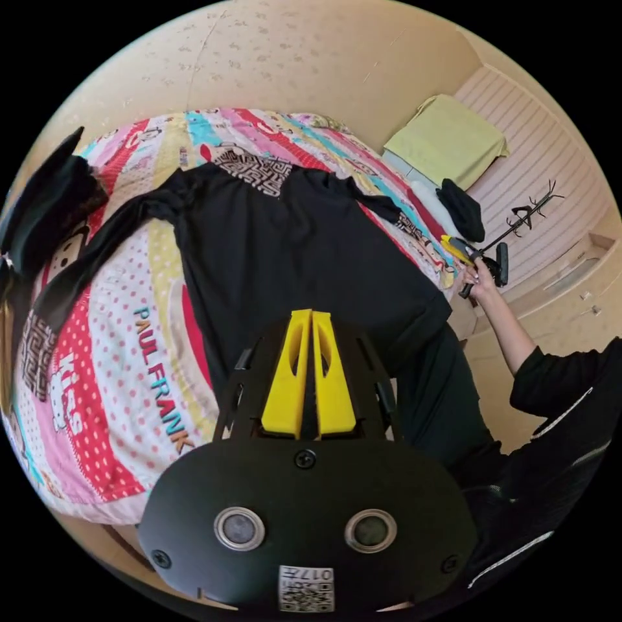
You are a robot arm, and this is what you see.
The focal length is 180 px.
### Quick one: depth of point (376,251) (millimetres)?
About 368 mm

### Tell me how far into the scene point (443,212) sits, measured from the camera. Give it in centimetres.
About 58.6 cm

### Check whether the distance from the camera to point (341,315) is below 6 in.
No

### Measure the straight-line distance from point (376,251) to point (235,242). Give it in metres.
About 0.281 m

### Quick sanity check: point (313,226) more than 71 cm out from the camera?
No

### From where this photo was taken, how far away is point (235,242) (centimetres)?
About 25.9 cm

